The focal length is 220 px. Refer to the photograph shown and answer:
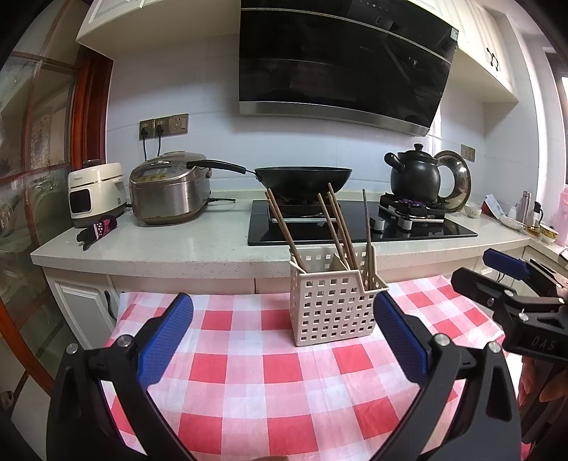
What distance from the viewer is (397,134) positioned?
36.98 inches

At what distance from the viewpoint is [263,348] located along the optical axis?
32.6 cm

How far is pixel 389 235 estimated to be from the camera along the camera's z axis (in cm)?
54.1

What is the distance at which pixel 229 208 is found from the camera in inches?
31.64

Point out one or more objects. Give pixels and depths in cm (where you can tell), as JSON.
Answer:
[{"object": "black glove", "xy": [96, 231], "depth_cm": 47.0}, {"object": "red-and-white checked tablecloth", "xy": [270, 383], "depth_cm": 25.9}, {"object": "black kettle", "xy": [414, 174], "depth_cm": 65.8}, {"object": "countertop", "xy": [199, 248], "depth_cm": 46.3}, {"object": "wok", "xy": [302, 177], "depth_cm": 56.2}, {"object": "small white appliance", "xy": [94, 193]}]

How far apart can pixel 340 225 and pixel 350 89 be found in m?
0.679

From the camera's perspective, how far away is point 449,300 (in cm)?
40.9

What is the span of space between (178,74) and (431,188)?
3.857 feet

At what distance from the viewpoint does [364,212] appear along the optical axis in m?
0.761

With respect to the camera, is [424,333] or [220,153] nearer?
[424,333]

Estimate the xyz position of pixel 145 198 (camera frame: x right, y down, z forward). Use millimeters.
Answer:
(-409, -103, 550)

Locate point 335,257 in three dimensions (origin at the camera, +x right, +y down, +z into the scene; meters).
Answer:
(0.086, 0.040, 0.353)

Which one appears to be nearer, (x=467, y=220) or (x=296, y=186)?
(x=296, y=186)

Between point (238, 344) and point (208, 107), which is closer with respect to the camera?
point (238, 344)

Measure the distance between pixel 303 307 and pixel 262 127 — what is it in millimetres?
821

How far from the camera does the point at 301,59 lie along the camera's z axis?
0.606 metres

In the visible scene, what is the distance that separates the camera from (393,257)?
1.474ft

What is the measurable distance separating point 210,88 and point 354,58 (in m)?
0.619
